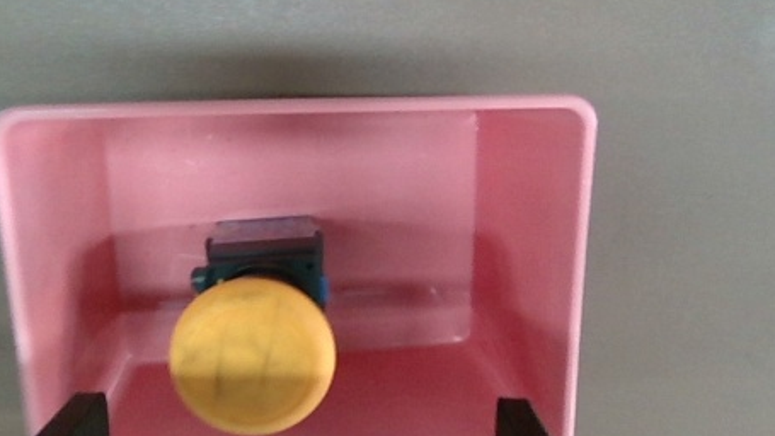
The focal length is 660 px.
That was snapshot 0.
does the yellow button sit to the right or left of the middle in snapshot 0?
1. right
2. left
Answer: 2.
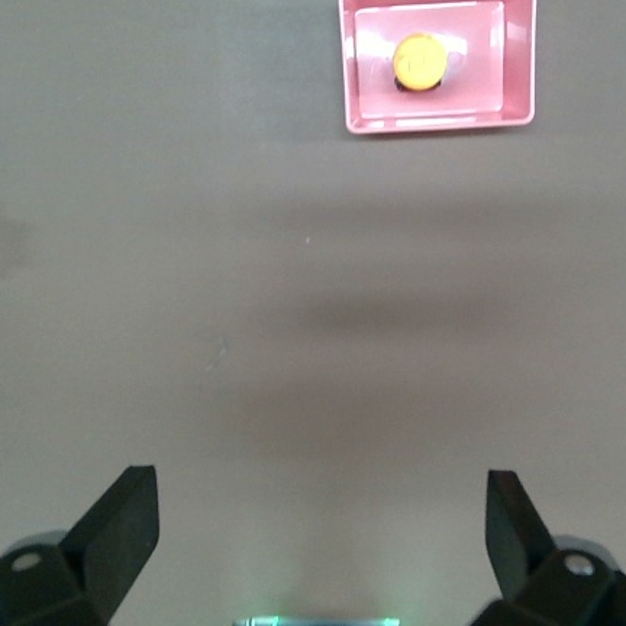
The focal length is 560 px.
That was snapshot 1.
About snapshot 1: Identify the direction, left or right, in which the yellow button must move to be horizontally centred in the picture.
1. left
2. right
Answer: 1.
